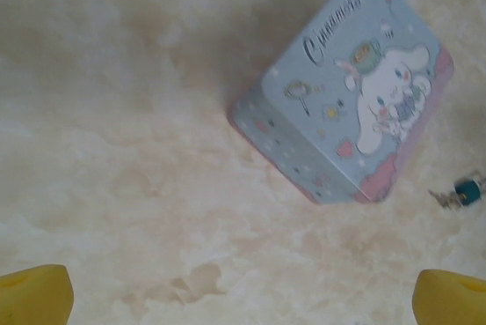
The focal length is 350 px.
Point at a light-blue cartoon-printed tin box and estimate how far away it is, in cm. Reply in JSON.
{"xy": [338, 112], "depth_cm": 25.3}
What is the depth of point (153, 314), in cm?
25.1
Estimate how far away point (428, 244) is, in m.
0.364
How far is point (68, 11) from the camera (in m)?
0.267
